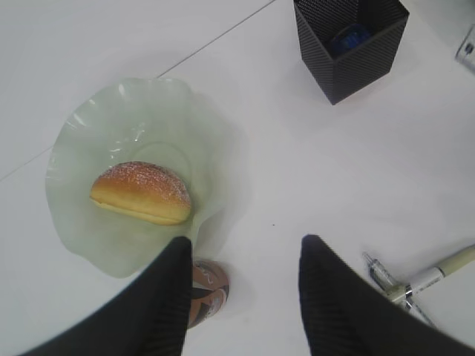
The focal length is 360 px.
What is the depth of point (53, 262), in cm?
46.1
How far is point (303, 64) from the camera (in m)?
0.430
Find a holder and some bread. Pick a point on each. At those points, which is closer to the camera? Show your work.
Holder: at (349, 52), depth ≈ 30.7 cm
Bread: at (142, 193), depth ≈ 37.7 cm
Comparison: 30.7 < 37.7
Closer: holder
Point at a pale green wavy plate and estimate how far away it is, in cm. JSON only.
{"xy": [127, 111], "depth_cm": 43.8}
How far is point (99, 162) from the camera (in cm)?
44.9
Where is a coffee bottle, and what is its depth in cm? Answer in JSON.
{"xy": [211, 285], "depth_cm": 34.1}
